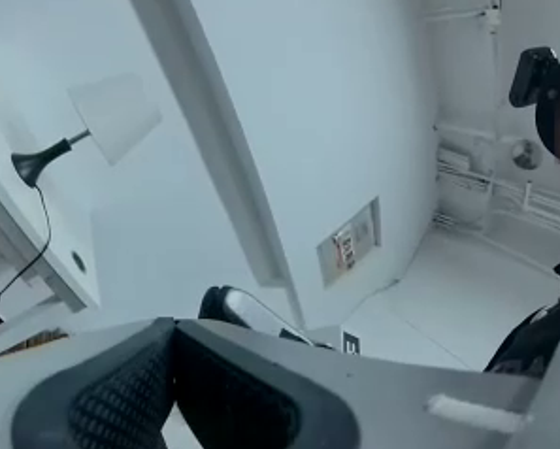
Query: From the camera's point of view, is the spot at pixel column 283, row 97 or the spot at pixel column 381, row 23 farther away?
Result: The spot at pixel column 381, row 23
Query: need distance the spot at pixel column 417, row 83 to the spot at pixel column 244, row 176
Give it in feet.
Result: 4.4 feet
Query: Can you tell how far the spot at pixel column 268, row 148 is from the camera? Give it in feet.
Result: 3.9 feet
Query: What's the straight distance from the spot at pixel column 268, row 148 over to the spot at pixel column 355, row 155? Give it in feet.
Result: 2.0 feet
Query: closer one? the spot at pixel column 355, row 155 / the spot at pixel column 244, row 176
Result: The spot at pixel column 244, row 176
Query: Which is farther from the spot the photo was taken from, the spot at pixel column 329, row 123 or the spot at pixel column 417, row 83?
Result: The spot at pixel column 417, row 83
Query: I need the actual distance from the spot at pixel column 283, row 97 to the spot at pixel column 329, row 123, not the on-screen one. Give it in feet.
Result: 1.0 feet
